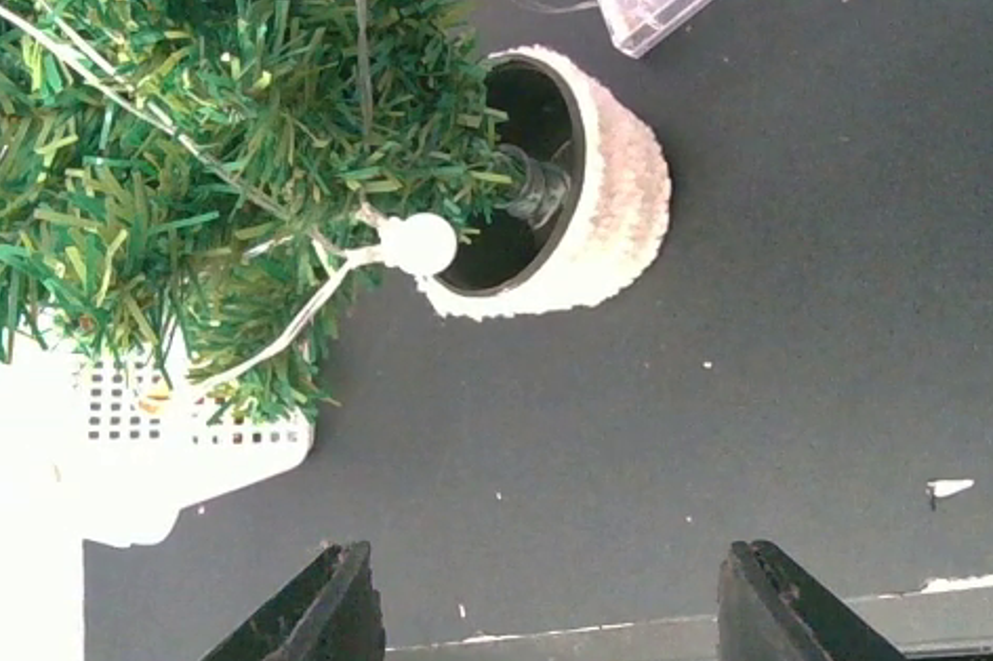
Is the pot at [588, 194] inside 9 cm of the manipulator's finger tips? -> no
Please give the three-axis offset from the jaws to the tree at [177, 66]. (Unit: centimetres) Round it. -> 8 cm left, then 4 cm up, then 10 cm forward
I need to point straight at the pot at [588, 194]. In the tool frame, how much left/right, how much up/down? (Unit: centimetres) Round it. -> 2 cm right, then 2 cm down
